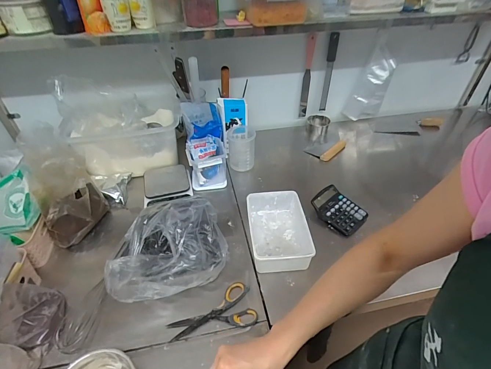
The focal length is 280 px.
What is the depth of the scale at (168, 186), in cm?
91.3
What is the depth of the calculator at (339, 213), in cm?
83.7
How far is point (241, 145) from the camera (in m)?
0.96
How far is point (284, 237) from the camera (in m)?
0.72
